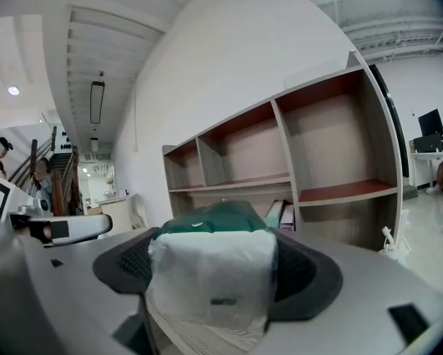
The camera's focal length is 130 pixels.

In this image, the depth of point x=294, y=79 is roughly 32.8cm.
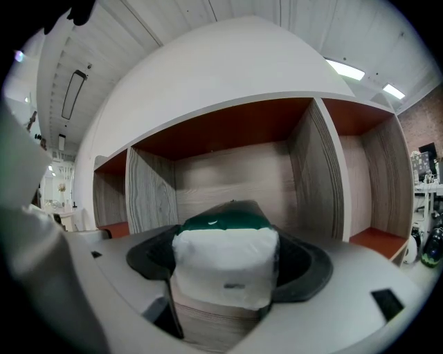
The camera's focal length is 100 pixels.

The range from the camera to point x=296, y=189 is 19.3cm.
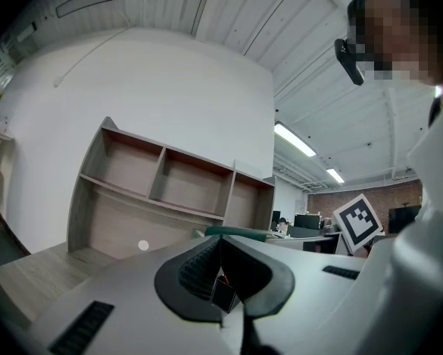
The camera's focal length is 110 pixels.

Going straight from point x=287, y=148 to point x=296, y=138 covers 113.0cm.
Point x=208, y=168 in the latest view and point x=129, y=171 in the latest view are 37.8cm apart.
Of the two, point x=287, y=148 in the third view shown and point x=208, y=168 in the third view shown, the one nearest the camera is point x=208, y=168 in the third view shown.
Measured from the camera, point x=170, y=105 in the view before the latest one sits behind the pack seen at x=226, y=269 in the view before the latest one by 26.2cm.
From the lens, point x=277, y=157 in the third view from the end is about 42.9cm away.
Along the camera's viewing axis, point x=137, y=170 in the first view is 141.6cm out.
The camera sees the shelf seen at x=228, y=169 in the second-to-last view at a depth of 23.9cm.
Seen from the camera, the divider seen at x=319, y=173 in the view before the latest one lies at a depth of 11.3cm.
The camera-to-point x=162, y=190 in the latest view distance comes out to 49.2cm.
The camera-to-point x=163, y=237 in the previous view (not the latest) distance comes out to 6.1cm.
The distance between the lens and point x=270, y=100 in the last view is 97.9cm.
